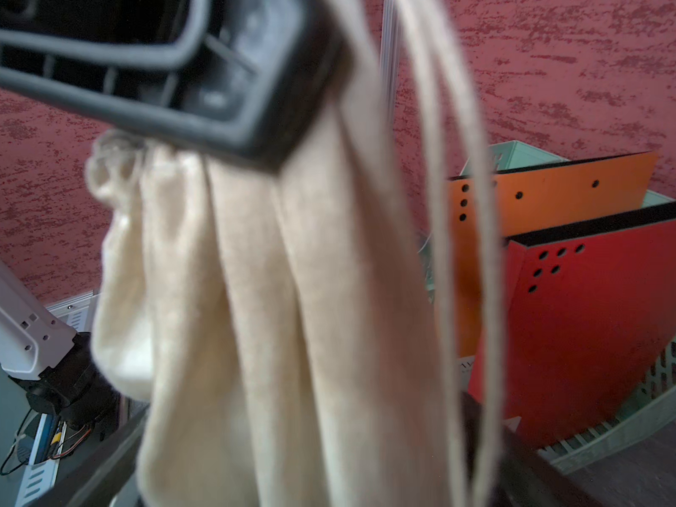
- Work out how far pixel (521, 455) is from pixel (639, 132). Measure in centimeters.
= 50.8
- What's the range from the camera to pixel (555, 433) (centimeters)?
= 39.5
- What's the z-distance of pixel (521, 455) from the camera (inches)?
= 2.9
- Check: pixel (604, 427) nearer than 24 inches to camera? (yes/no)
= Yes
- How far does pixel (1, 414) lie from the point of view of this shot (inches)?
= 16.2
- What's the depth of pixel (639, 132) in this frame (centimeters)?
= 40.5
